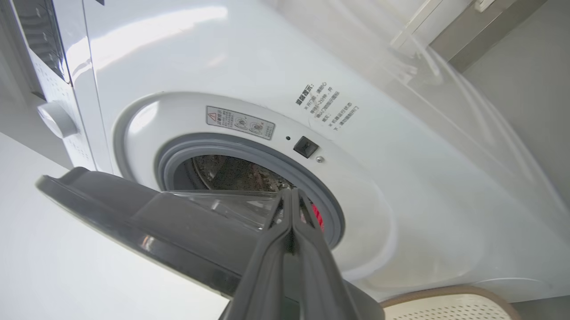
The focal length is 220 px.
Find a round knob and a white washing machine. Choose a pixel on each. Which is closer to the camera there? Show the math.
Round knob: at (56, 120), depth ≈ 30.0 cm
White washing machine: at (400, 178), depth ≈ 21.7 cm
Compare the depths: 21.7 < 30.0
Closer to the camera: white washing machine
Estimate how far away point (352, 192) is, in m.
0.27
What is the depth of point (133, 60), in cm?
20.8
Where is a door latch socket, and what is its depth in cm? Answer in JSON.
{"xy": [305, 146], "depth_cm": 24.6}
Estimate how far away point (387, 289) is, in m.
0.39
